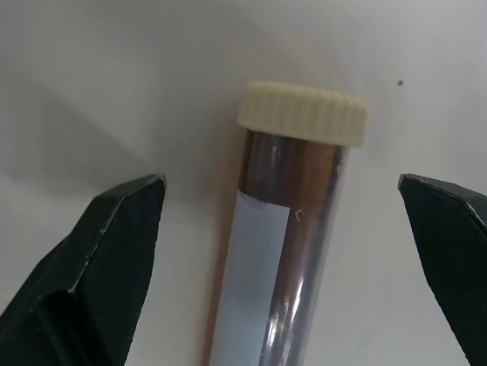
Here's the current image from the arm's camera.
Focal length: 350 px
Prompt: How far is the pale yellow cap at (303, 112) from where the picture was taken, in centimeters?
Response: about 9.2 cm

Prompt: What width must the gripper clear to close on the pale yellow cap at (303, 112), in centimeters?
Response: about 1.4 cm

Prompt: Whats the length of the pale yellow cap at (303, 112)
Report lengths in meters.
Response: about 0.037 m

